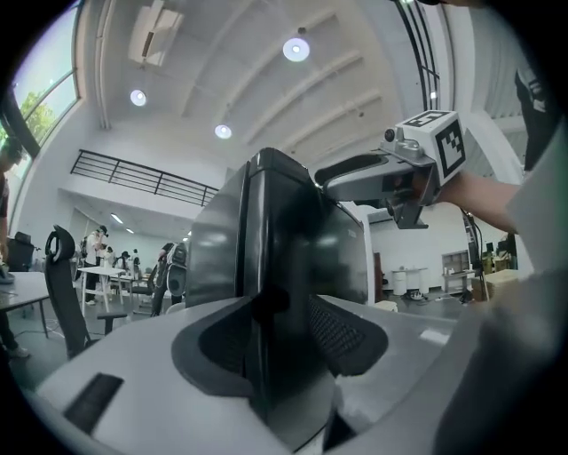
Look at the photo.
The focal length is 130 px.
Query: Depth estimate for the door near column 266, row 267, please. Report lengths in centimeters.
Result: 9.9 centimeters
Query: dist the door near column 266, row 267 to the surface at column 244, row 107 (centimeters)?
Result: 593.9 centimeters
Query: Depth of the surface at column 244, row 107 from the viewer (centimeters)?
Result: 377.8 centimeters
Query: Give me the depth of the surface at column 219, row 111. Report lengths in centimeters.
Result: 367.2 centimeters
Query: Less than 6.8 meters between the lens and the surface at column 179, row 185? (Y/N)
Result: Y
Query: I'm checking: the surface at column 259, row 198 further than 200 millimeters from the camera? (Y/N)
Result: N
